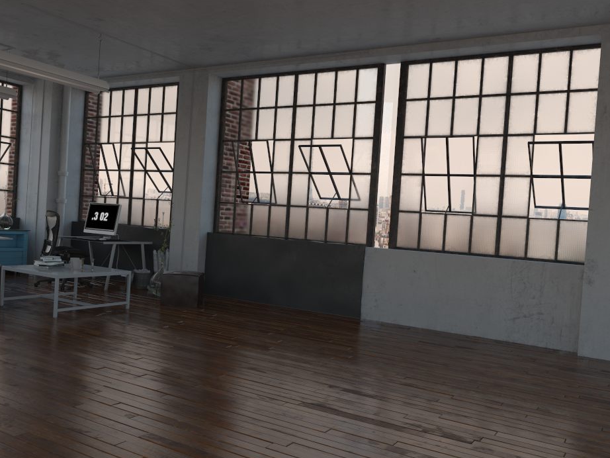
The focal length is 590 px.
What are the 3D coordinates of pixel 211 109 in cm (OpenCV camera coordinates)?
(-135, -172, 845)

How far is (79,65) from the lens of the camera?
346 inches

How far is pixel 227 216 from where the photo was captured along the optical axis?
28.0 feet

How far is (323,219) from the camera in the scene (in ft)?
25.3

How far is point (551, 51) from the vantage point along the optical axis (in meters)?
6.31

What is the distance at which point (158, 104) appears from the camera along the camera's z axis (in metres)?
9.31

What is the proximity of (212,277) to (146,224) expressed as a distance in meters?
1.72

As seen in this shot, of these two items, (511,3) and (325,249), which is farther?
(325,249)

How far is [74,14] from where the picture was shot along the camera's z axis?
21.2 ft

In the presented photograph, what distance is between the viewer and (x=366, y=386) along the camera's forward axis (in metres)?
4.22

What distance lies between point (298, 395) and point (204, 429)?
883 mm

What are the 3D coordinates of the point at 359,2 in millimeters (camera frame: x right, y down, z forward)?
(519, -2149, 5607)

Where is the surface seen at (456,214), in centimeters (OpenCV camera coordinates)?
(175, -16, 679)

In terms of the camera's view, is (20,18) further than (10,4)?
Yes

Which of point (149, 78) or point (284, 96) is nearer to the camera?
point (284, 96)

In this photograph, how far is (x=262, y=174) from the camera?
825cm

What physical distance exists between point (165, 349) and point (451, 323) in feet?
10.9

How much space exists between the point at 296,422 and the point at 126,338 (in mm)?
2467

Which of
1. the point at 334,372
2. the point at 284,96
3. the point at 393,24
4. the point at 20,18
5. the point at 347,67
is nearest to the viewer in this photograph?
the point at 334,372

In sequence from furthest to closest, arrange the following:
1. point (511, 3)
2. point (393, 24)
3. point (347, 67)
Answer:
point (347, 67) > point (393, 24) > point (511, 3)

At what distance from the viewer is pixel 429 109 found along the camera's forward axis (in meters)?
7.00

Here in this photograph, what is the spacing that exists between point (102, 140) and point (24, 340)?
18.7ft

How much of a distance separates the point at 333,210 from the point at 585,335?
330 cm
